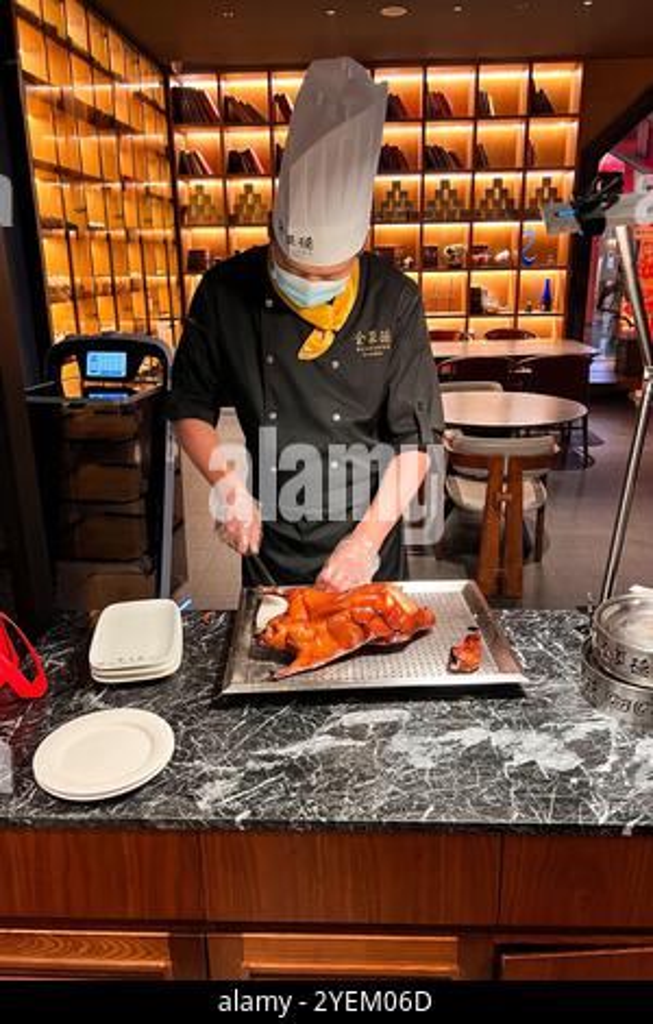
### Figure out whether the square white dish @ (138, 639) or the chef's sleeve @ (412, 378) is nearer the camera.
Weighing the chef's sleeve @ (412, 378) against the square white dish @ (138, 639) for camera distance, the nearer is the square white dish.

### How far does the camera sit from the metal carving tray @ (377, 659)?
By my estimate, the metal carving tray @ (377, 659) is 6.3 feet from the camera.

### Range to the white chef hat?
Relative to the camera, the white chef hat sits at a depth of 7.0 feet.

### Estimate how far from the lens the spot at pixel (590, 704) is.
Looking through the camera, the spot at pixel (590, 704) is about 6.1 feet away.

